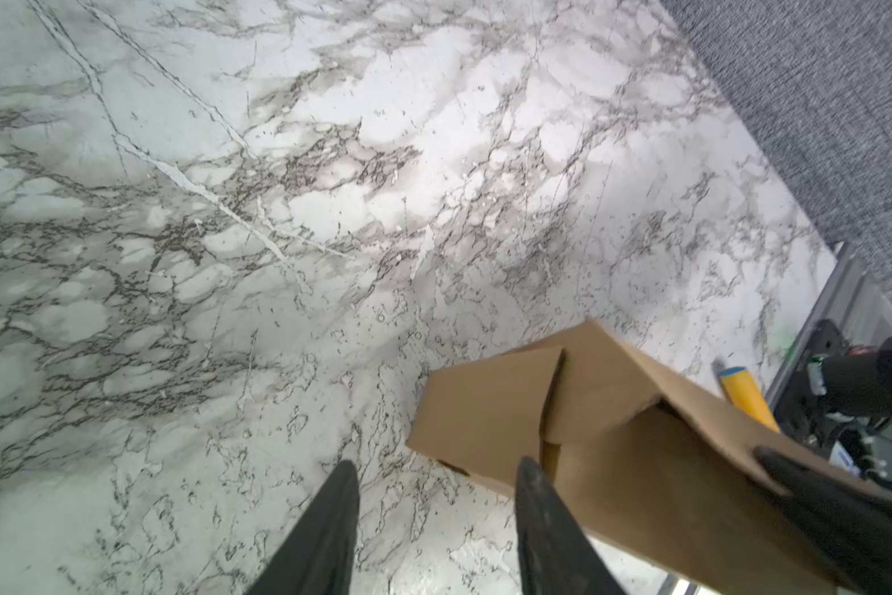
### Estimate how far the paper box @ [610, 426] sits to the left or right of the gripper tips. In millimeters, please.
53 mm right

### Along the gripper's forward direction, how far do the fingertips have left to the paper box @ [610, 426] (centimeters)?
2 cm

